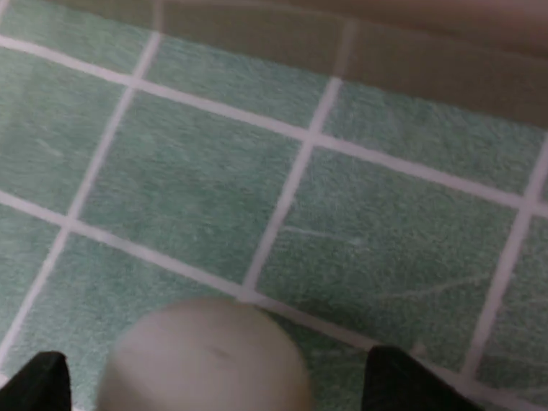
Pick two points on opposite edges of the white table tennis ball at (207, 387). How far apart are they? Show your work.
Actual size ≈ 3.6 cm
Edges: (99, 387), (309, 387)
Apparent size = 309 − 99 = 210 px
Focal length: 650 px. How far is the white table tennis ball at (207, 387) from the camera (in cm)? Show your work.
Distance = focal length × actual size / apparent size = 650 × 3.6 / 210 = 11.1 cm
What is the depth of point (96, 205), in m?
0.167
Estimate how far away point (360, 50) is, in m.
0.151
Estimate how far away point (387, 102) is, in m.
0.157
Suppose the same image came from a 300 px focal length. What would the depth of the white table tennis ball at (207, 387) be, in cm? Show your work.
Distance = focal length × actual size / apparent size = 300 × 3.6 / 210 = 5.1 cm
